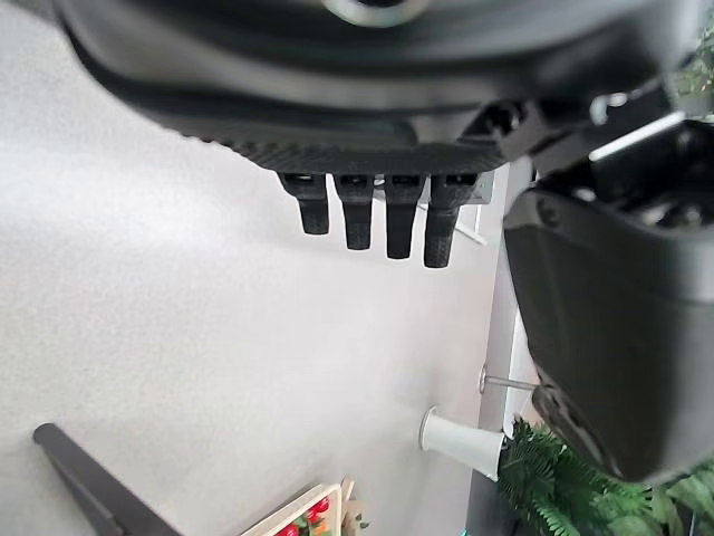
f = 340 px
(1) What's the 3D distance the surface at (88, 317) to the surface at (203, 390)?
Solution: 0.294 m.
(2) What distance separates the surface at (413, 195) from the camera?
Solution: 0.129 m.
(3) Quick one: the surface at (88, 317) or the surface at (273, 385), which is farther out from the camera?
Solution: The surface at (273, 385).
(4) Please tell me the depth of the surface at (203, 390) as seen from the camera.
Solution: 0.783 m.
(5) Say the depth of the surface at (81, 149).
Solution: 0.547 m.
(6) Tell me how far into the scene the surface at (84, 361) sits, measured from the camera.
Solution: 0.577 m.
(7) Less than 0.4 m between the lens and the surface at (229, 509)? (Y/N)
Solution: N.
